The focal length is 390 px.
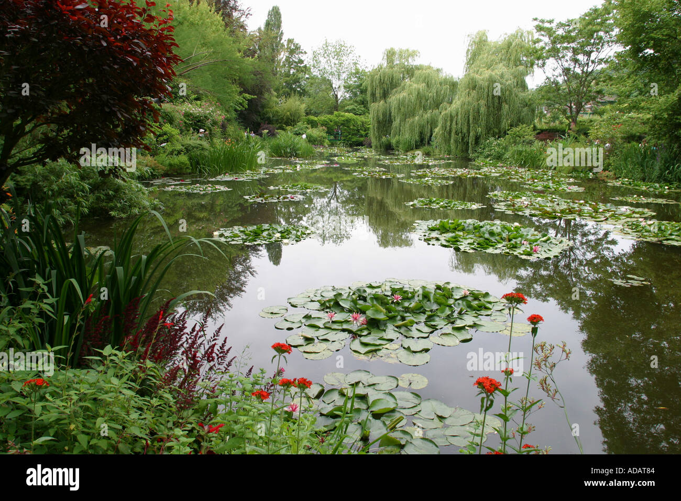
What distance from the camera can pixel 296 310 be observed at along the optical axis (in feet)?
10.5

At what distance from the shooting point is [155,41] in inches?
88.6

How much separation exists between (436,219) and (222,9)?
2310 centimetres

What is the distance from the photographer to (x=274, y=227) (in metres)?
5.71

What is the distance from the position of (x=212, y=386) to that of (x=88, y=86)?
171 centimetres

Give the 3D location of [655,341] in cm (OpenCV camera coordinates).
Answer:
(216, 63, 271)

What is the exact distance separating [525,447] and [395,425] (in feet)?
1.78

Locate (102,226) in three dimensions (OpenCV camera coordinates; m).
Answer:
(-3.28, -0.33, 5.45)

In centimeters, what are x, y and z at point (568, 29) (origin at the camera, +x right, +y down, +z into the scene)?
(1044, -1013, 1808)

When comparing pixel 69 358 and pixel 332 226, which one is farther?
pixel 332 226

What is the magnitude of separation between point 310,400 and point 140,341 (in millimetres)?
848

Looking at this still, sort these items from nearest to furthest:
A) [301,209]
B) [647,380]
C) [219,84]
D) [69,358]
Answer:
1. [69,358]
2. [647,380]
3. [301,209]
4. [219,84]

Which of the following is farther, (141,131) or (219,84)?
(219,84)

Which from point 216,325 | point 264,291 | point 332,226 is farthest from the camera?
point 332,226

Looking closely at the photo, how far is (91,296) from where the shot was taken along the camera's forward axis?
1820 millimetres

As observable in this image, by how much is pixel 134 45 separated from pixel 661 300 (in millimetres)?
4342

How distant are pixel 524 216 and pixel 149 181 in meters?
8.59

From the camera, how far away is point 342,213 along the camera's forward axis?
7270mm

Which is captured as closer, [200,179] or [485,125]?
[200,179]

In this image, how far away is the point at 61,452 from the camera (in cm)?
121

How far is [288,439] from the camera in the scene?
1.44m

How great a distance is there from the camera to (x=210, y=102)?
14.6 metres

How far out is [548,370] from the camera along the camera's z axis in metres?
2.41
